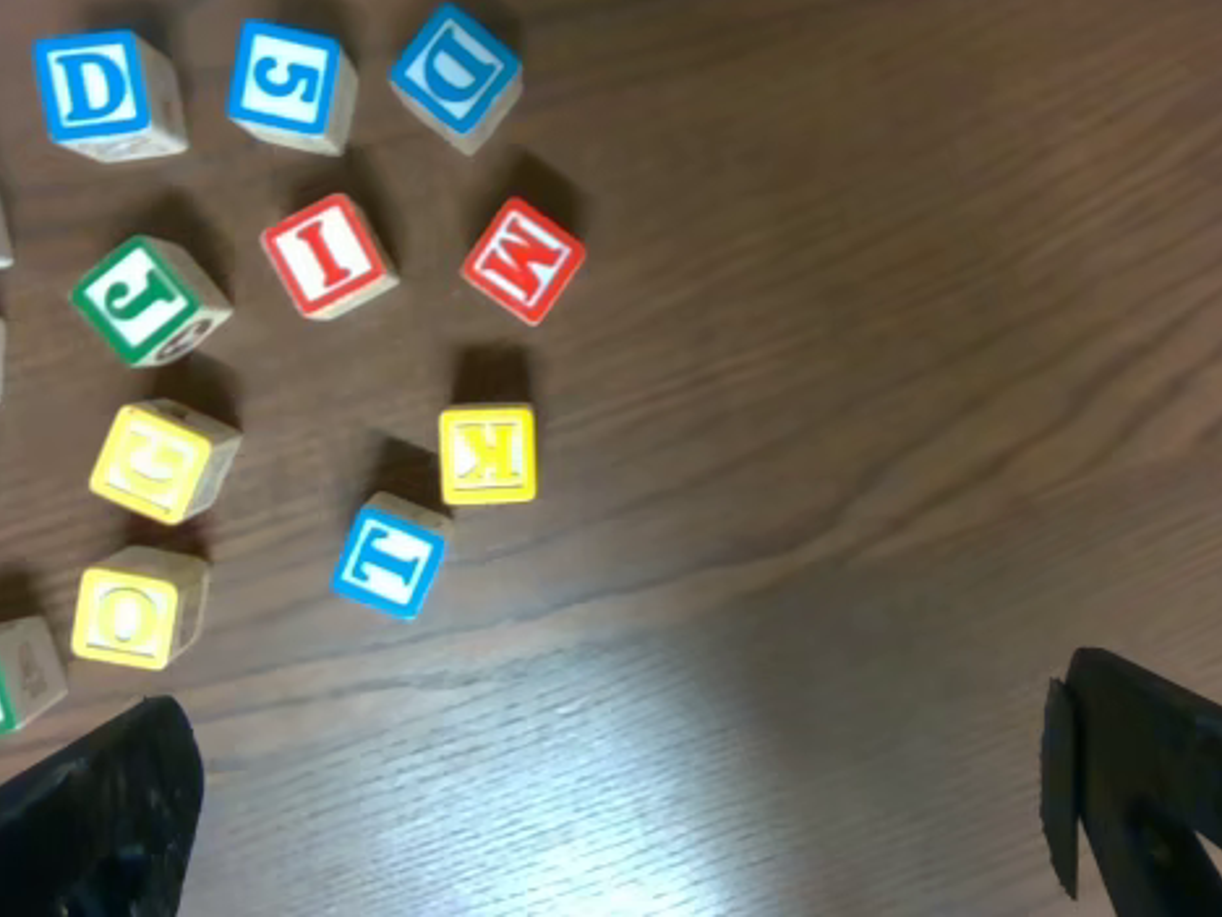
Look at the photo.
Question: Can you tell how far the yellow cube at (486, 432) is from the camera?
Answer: Looks like 27.4 cm.

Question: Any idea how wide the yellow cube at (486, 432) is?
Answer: Approximately 2.9 cm.

